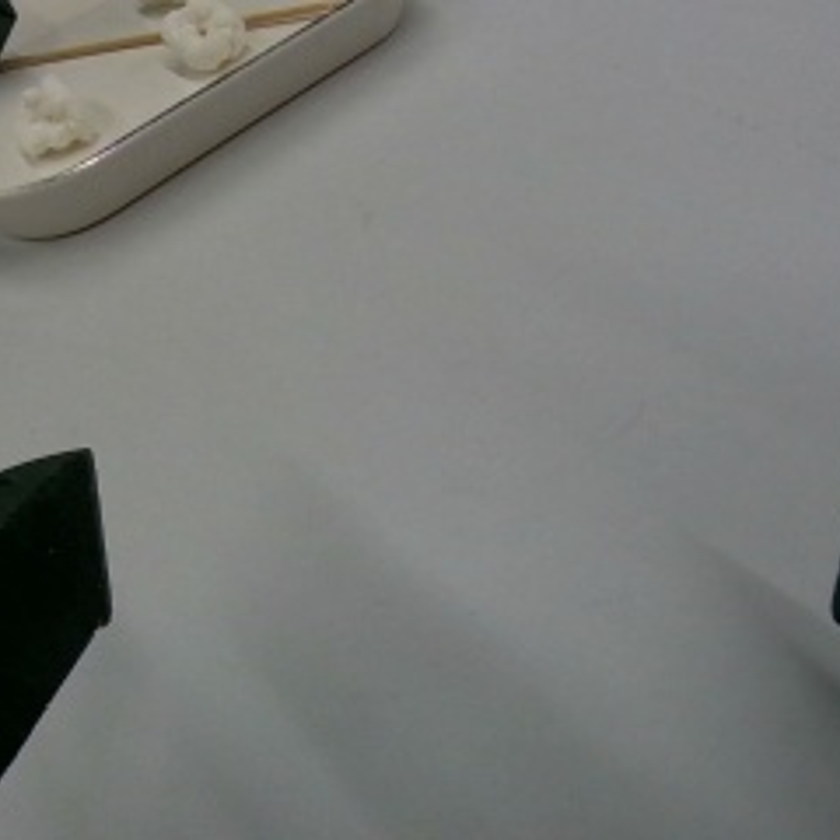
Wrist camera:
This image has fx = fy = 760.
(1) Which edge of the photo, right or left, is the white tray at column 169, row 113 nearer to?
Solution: Left
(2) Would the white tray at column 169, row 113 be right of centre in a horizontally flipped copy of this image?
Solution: Yes
